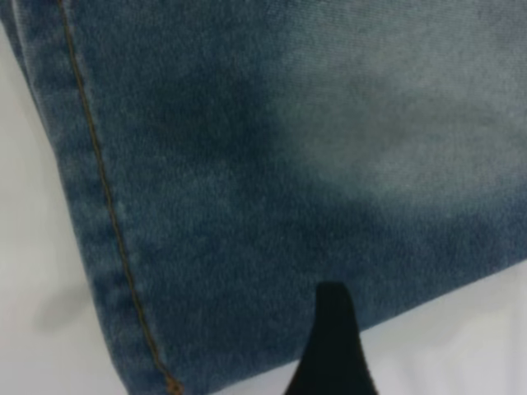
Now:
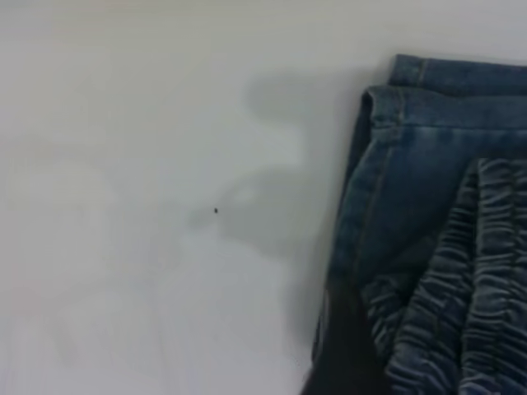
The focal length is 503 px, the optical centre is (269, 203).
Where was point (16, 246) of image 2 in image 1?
out of view
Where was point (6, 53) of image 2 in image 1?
out of view
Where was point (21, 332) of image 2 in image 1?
out of view
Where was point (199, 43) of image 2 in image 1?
out of view
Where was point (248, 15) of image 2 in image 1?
out of view
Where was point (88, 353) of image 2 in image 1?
out of view
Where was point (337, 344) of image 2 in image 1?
on the gripper
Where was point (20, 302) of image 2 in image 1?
out of view
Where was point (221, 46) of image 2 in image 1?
out of view
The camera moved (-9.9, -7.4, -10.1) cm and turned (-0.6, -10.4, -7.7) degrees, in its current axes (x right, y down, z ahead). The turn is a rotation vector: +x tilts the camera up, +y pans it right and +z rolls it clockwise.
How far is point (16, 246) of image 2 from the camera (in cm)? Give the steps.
In image 1: out of view, so can't triangulate
Depth: about 41.8 cm
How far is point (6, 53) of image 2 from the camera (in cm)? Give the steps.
In image 1: out of view, so can't triangulate
Depth: about 42.5 cm
